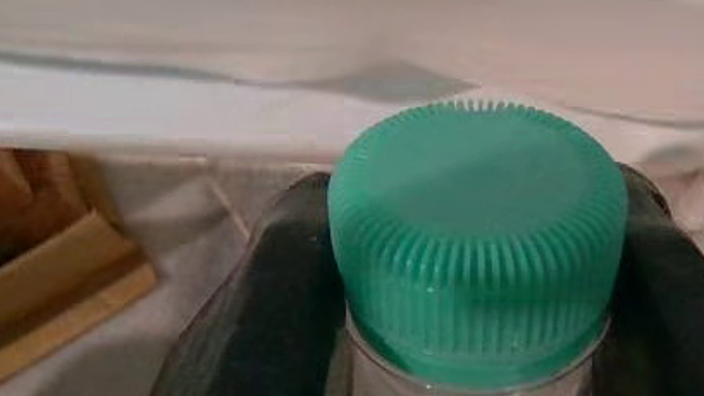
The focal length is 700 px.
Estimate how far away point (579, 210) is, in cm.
6.6
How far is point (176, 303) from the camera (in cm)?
47.9
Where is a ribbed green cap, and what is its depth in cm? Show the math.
Position in the image: (477, 214)
Edge pixels: (334, 246), (620, 246)
Apparent span = 620 - 334 = 286 px
Real span: about 2.8 cm
Distance from the camera = focal length * real span / apparent span = 700 * 2.8 / 286 = 6.9 cm
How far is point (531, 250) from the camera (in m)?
0.06
